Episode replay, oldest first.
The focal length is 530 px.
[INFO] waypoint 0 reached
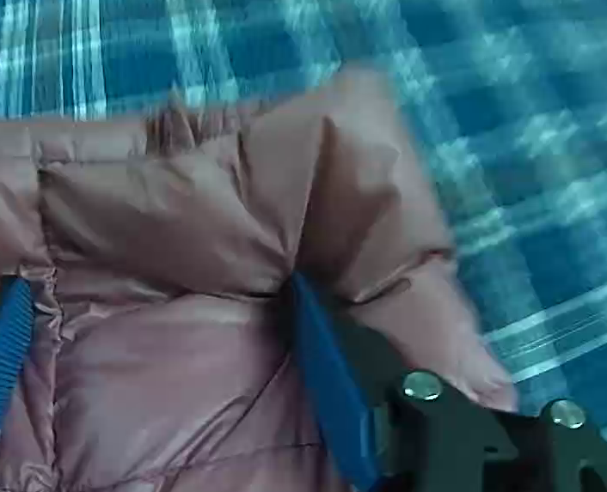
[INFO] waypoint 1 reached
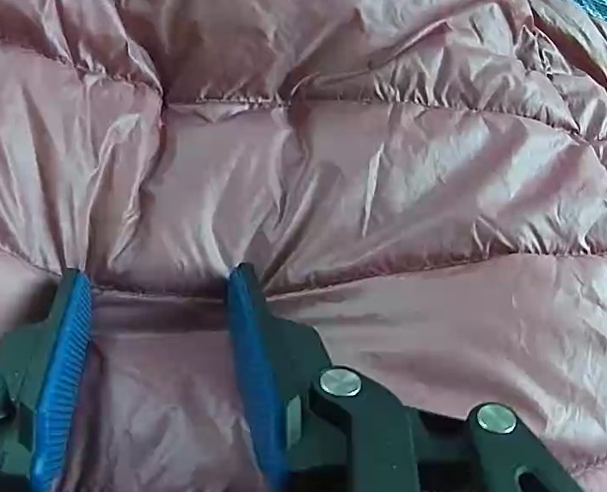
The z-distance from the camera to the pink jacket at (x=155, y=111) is 11.7 cm.
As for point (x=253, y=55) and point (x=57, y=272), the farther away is point (x=253, y=55).
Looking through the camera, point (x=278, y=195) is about 11.7 cm away.
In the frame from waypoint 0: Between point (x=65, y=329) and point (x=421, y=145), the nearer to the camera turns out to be point (x=65, y=329).
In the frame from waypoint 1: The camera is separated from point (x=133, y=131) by 11.2 cm.
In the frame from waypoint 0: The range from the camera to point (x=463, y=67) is 16.4 cm.
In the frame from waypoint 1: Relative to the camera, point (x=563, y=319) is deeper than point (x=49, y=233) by 2.4 cm.
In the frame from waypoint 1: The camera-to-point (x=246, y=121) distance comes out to 12.3 cm.
